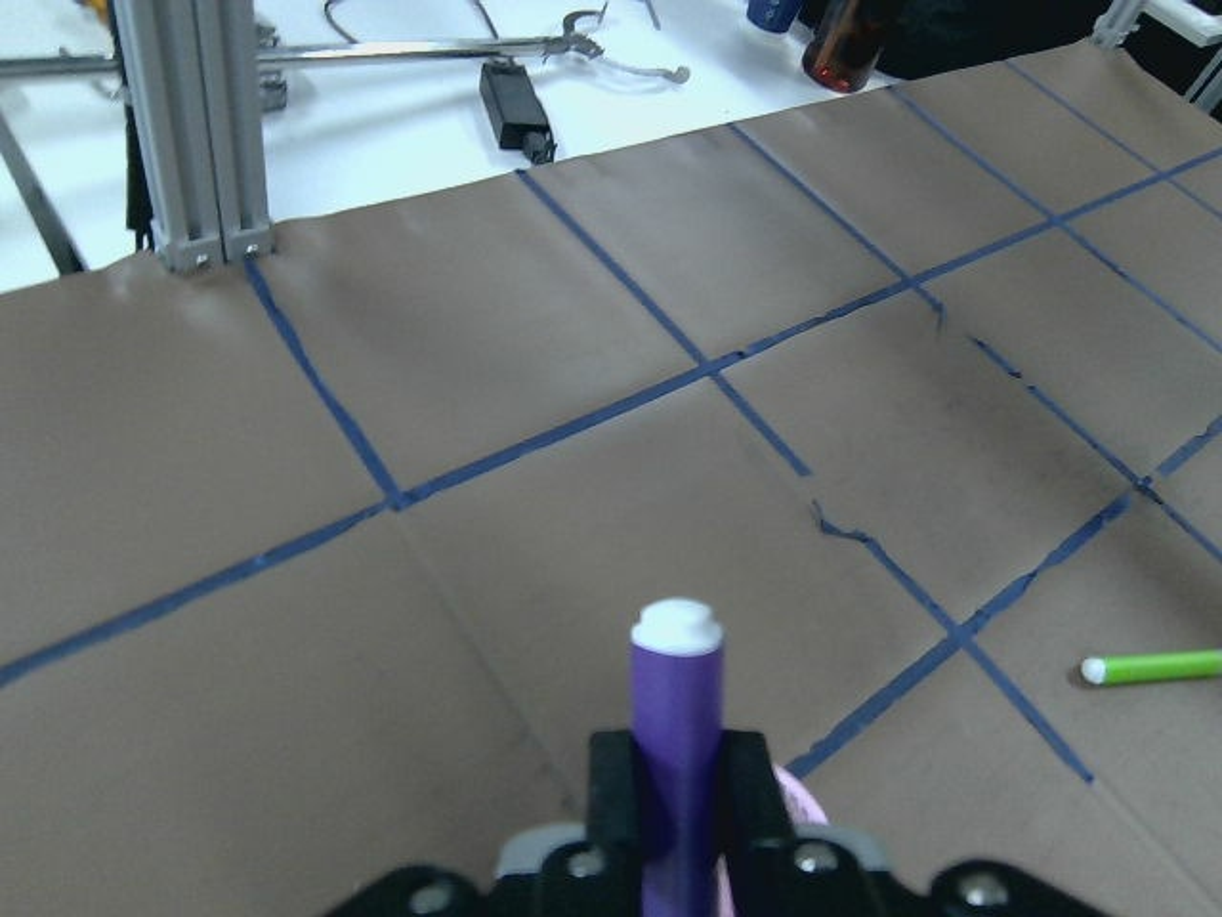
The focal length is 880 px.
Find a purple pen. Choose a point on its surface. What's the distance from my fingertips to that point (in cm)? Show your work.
Where the fingertips would meet: at (683, 780), depth ≈ 16.0 cm
Purple pen: at (676, 639), depth ≈ 14.2 cm
Forward = object depth − fingertip depth = 14.2 − 16.0 = -1.8 cm
Right of the fingertips ≈ -0.2 cm
Down from the fingertips ≈ -2.9 cm
Total distance = √(forward² + right² + down²) = √((-1.8)² + (-0.2)² + (-2.9)²) = 3.4 cm
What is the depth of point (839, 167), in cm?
83.6
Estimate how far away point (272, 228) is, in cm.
57.5
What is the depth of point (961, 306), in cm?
74.3
